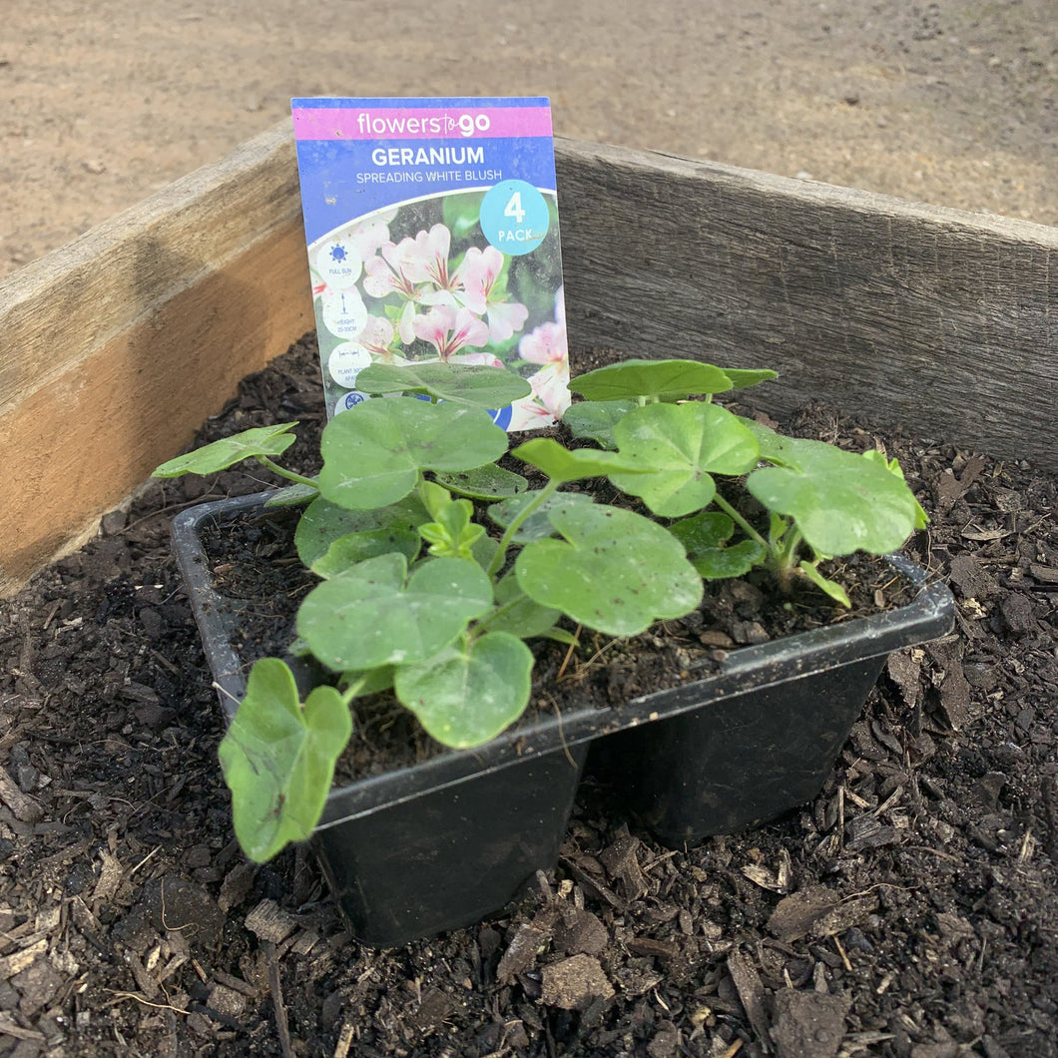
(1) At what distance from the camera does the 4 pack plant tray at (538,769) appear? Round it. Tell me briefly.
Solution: The 4 pack plant tray at (538,769) sits about 27 centimetres away.
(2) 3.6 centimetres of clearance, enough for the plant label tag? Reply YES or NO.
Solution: NO
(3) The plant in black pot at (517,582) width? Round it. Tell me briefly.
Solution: 12 centimetres or so.
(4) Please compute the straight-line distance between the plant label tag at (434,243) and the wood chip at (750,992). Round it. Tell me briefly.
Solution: I'd say 17 centimetres.
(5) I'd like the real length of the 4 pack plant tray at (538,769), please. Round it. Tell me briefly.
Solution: Looks like 13 centimetres.
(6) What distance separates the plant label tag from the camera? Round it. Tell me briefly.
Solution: It's about 35 centimetres away.
